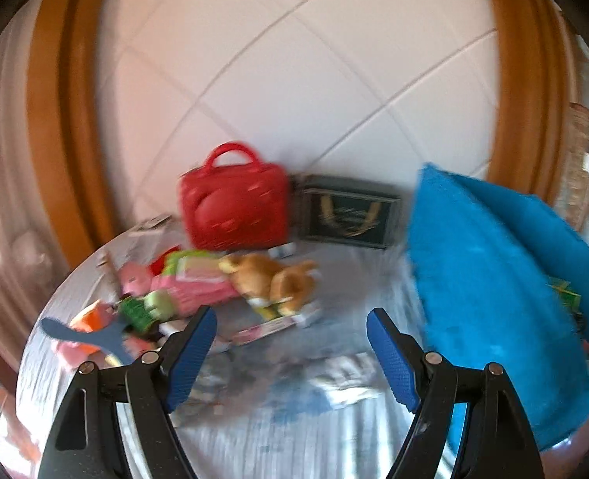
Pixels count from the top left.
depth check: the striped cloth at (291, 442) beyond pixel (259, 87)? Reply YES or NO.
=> NO
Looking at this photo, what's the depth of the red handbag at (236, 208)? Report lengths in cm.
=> 57.5 cm
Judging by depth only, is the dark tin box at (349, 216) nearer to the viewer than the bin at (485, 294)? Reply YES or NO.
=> NO
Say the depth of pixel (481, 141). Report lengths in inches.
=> 25.0 in
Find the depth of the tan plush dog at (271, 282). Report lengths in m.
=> 0.440 m
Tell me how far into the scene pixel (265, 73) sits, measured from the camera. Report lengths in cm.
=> 58.5 cm
